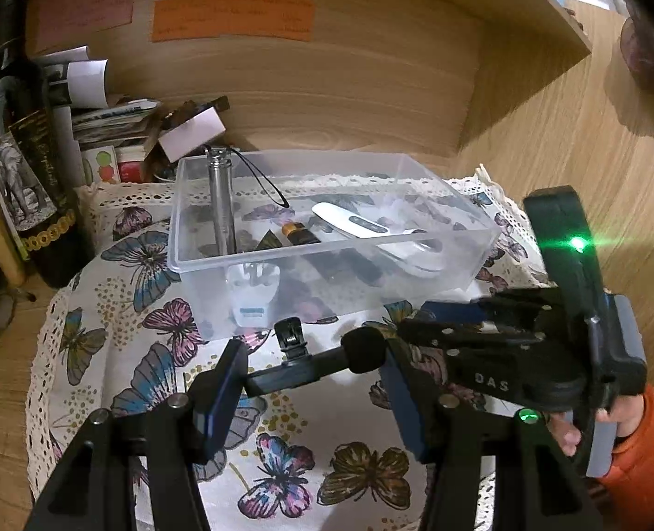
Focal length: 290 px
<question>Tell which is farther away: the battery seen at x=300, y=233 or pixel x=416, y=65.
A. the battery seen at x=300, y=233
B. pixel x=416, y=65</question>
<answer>B</answer>
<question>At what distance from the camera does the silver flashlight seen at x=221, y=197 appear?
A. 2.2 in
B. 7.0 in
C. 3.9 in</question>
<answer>B</answer>
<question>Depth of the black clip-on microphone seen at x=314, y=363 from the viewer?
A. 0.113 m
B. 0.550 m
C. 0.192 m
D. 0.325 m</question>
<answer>A</answer>
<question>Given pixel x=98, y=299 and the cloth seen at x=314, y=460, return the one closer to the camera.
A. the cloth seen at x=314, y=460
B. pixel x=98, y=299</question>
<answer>A</answer>
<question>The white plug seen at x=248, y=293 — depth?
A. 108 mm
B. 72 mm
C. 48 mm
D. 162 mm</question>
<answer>D</answer>
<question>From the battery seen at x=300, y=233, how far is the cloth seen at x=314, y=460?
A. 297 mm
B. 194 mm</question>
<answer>B</answer>
